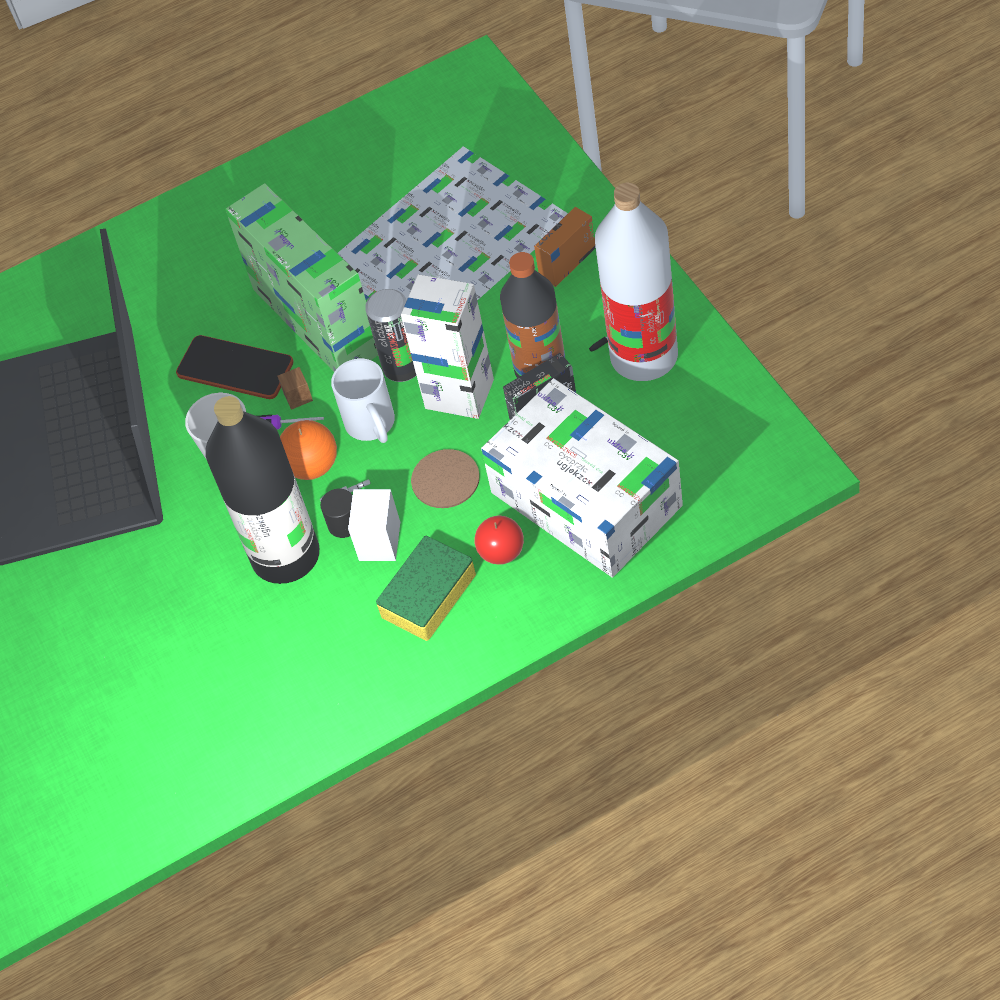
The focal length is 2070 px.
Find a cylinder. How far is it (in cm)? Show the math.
Location: (337, 511)
Edge pixels: (333, 535), (337, 489)
Size in the image = √((337 - 333)² + (535 - 489)²) = 46 px
Actual size ≈ 5.7 cm
Distance = focal length × actual size / size in the image = 2070 × 5.7 / 46 = 256.5 cm
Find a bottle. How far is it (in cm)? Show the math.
Location: (530, 315)
Edge pixels: (504, 317), (556, 307)
Size in the image = √((556 - 504)² + (317 - 307)²) = 53 px
Actual size ≈ 6.5 cm
Distance = focal length × actual size / size in the image = 2070 × 6.5 / 53 = 253.9 cm
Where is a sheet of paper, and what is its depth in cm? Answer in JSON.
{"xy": [452, 229], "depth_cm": 283.6}
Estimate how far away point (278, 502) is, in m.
2.422
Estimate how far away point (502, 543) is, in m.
2.488
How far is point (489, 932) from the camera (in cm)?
298.9
